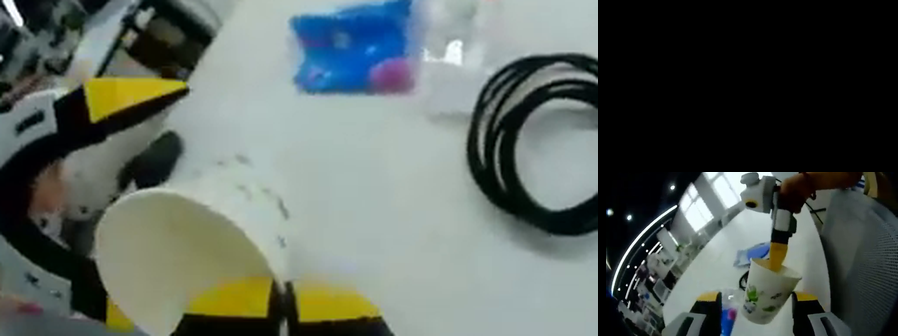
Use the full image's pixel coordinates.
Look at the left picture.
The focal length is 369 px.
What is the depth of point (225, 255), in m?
0.11
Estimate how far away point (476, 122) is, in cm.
18.1
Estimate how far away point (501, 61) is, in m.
0.22
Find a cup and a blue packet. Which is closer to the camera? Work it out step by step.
Cup: pixel (186, 250), depth ≈ 11.4 cm
Blue packet: pixel (357, 46), depth ≈ 31.3 cm
Comparison: 11.4 < 31.3
Closer: cup
